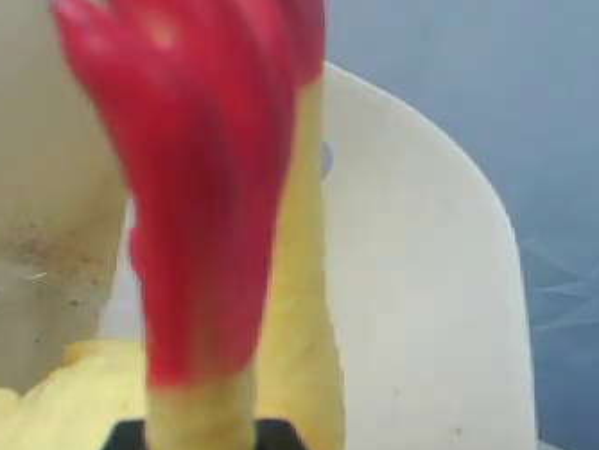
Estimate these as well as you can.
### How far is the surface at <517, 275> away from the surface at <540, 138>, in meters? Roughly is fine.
Best guess: 0.22 m.

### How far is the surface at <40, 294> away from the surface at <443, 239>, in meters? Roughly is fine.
Best guess: 0.15 m.

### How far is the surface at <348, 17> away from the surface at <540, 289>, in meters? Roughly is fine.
Best guess: 0.20 m.

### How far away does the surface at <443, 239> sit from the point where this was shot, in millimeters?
I'd say 278 mm.

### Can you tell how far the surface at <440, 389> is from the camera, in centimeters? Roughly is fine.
Somewhere near 26 cm.

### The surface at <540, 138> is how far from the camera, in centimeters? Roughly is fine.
It's 46 cm away.

